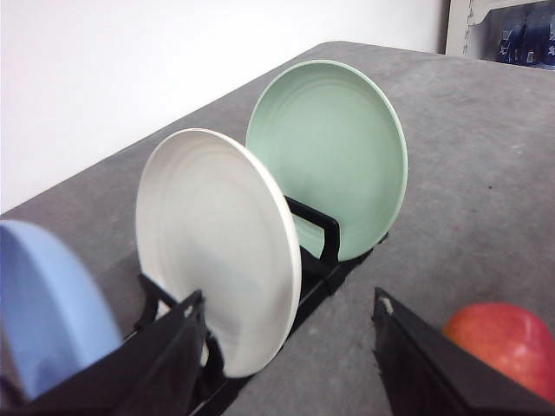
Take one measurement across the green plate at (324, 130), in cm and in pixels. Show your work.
Actual span ≈ 18.8 cm
Edge pixels: (278, 76), (395, 217)
Apparent span = sqrt((395 - 278)^2 + (217 - 76)^2) = 183 px
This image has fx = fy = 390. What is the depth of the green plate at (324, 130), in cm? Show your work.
Depth = focal length * actual span / apparent span = 390 * 18.8 / 183 = 40.1 cm
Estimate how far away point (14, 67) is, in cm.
54.0
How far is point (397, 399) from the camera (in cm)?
10.4
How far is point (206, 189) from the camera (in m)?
0.344
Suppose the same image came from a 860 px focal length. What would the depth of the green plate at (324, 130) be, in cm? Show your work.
Depth = focal length * actual span / apparent span = 860 * 18.8 / 183 = 88.3 cm
